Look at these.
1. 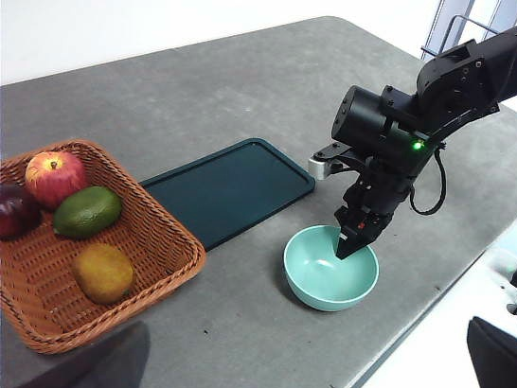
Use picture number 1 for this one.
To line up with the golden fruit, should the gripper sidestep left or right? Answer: Left
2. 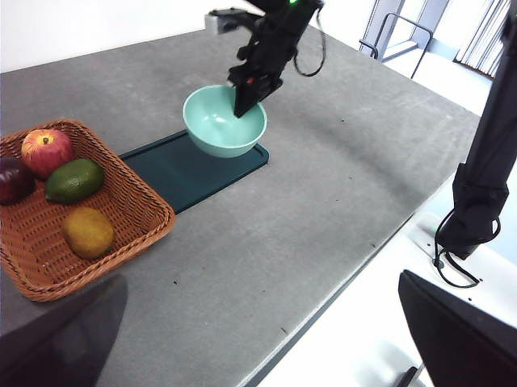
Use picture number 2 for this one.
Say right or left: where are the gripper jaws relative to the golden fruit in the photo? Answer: Right
